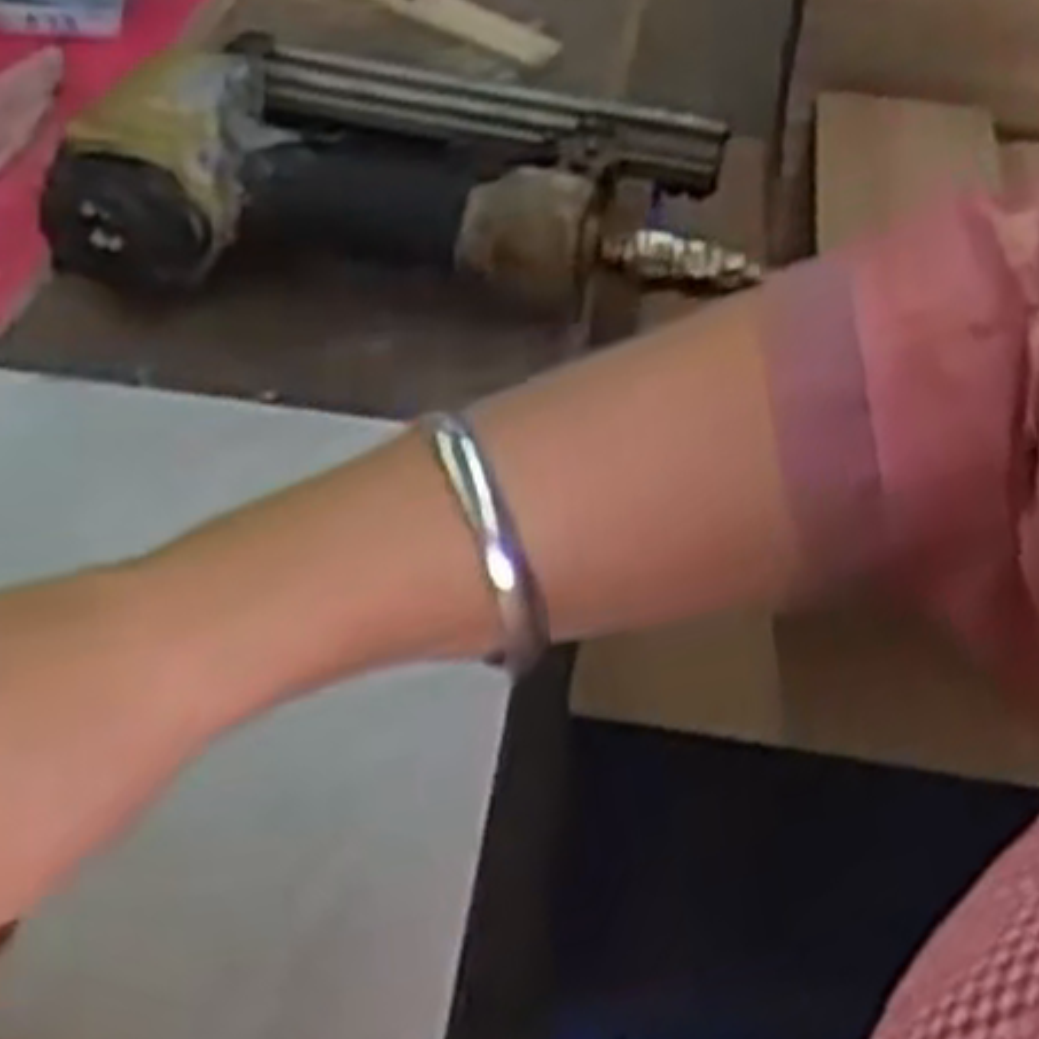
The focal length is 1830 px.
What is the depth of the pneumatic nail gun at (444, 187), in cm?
71.1
